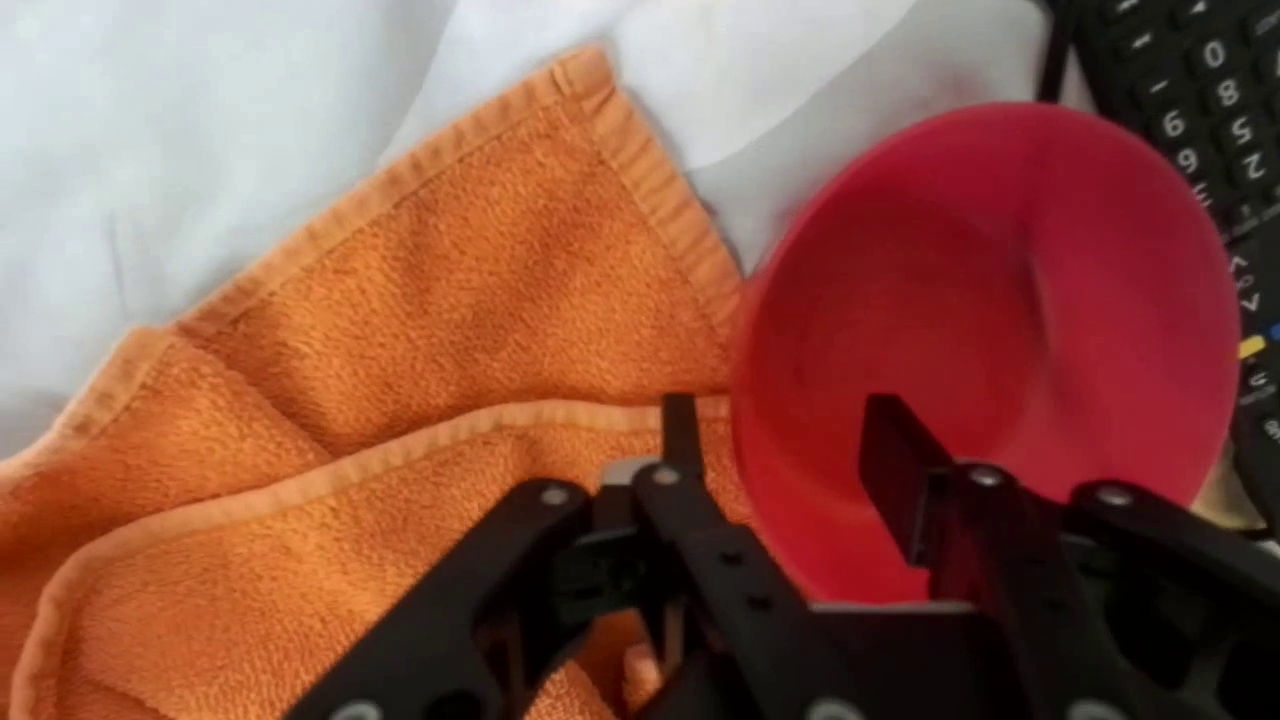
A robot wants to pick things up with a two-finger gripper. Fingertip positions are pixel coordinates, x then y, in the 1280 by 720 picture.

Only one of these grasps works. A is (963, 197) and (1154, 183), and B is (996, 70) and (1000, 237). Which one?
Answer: B

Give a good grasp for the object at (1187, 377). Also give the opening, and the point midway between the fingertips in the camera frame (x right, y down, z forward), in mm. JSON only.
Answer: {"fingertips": [[979, 273], [1158, 130]], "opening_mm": 56, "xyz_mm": [105, -40, 182]}

